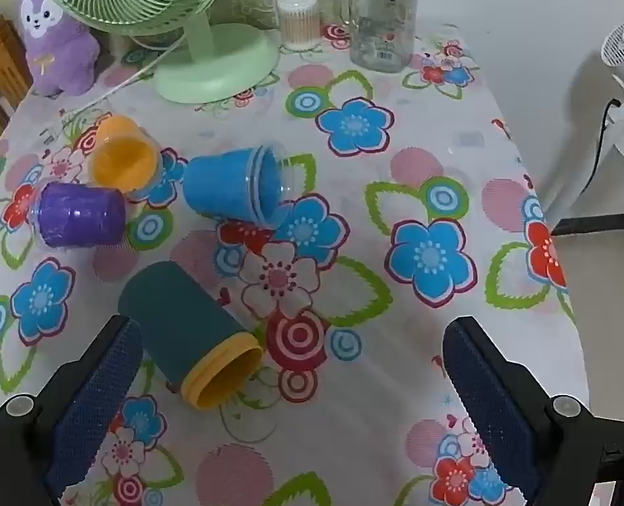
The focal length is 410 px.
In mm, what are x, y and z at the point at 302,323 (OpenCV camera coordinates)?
(-7, 57, 327)

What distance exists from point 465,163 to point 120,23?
1.299 feet

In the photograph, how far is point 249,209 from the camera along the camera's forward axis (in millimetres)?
330

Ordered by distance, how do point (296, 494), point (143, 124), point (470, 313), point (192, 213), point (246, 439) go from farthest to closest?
point (143, 124) → point (192, 213) → point (470, 313) → point (246, 439) → point (296, 494)

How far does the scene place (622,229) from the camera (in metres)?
1.16

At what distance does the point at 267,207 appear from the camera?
0.37m

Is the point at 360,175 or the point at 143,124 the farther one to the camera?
the point at 143,124

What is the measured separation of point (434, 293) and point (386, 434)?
0.401 feet

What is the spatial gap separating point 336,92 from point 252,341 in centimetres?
32.5

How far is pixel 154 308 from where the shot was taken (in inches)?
11.25

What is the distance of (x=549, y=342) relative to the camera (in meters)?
0.30

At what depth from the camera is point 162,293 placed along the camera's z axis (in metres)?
0.29

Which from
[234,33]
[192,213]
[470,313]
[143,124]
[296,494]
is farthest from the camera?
[234,33]

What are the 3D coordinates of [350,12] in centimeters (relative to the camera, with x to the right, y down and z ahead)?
(5.1, -28.9, 42.8)

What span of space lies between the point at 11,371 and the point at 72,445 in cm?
34.9

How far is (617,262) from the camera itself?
1104mm

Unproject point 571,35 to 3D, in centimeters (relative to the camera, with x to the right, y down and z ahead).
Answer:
(48.0, -37.6, 54.7)

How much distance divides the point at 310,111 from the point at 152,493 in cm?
42.1

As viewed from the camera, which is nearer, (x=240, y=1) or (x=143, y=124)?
(x=143, y=124)

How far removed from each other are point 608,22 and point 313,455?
2.680ft

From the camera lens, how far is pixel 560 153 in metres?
0.81

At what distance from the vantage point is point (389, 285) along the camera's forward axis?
0.34 metres

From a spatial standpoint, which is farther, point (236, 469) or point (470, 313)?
point (470, 313)
